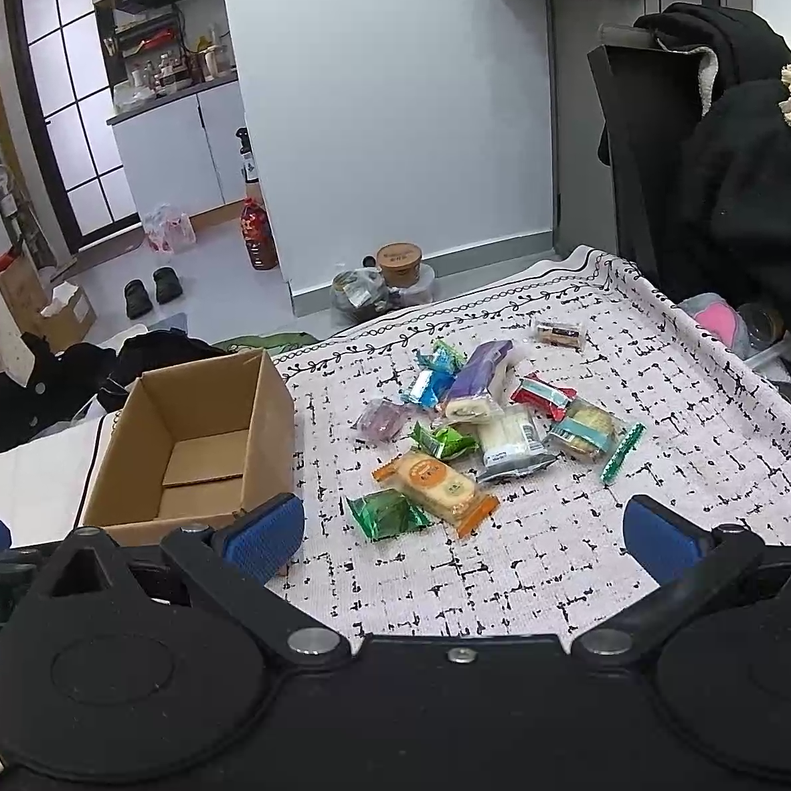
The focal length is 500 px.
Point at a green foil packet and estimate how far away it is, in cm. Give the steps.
Pixel: (384, 514)
Edge pixels: (356, 522), (416, 505)
Apparent size = √((416 - 356)² + (522 - 505)²) = 62 px
Physical size ≈ 4.9 cm
Depth = focal length · physical size / apparent size = 500 · 4.9 / 62 = 39.5 cm
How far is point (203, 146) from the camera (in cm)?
203.9
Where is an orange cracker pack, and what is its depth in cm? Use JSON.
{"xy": [438, 487], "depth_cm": 38.9}
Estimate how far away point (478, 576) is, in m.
0.341
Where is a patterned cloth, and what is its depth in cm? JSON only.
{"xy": [514, 578], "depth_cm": 33.5}
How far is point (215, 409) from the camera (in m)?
0.473
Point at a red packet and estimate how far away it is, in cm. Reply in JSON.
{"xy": [541, 397], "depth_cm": 45.3}
